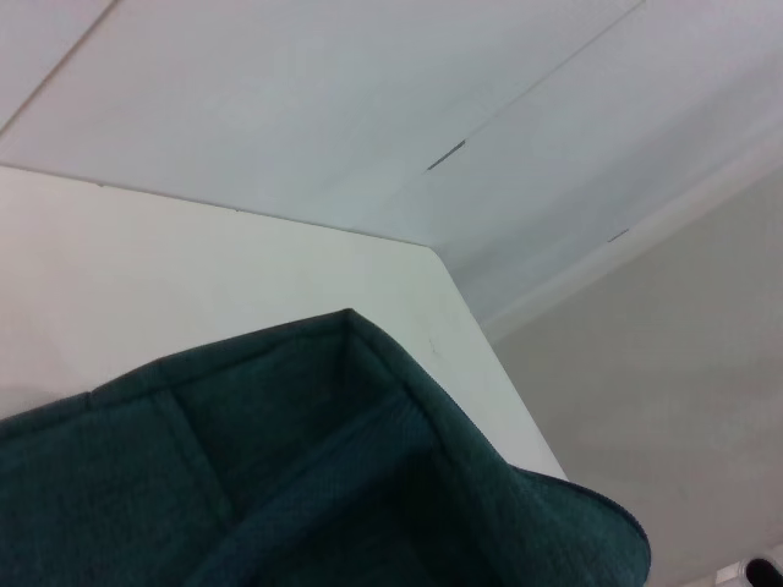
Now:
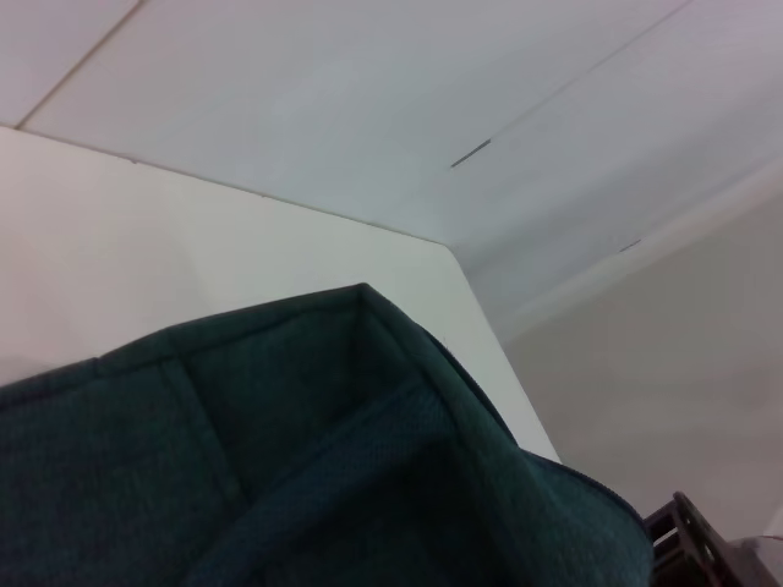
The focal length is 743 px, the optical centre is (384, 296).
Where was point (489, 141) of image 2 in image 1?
[465, 142]
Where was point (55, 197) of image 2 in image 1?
[20, 226]
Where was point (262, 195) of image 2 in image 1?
[237, 209]
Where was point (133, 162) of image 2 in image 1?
[101, 184]
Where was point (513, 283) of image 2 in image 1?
[501, 280]
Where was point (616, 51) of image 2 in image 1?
[585, 46]
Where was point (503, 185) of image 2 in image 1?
[482, 185]
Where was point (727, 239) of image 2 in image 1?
[713, 224]
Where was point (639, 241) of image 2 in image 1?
[625, 232]
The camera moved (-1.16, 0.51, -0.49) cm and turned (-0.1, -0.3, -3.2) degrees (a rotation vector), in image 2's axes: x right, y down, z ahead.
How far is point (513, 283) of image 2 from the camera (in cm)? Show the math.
Same point in image 1: (501, 280)
Lens distortion: small
With the camera's turn undone = (501, 280) rotated by (0.1, 0.3, 3.2) degrees = (506, 285)
Shift in x = 506 - 513 = -7 px, too small to triangulate
Depth by eye ~ 117.5 cm
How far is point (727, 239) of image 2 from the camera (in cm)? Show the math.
Same point in image 1: (713, 224)
Lens distortion: small
With the camera's turn undone = (713, 224) rotated by (0.1, 0.3, 3.2) degrees = (721, 241)
Shift in x = 721 - 727 = -6 px, too small to triangulate
Depth by eye ~ 141.2 cm
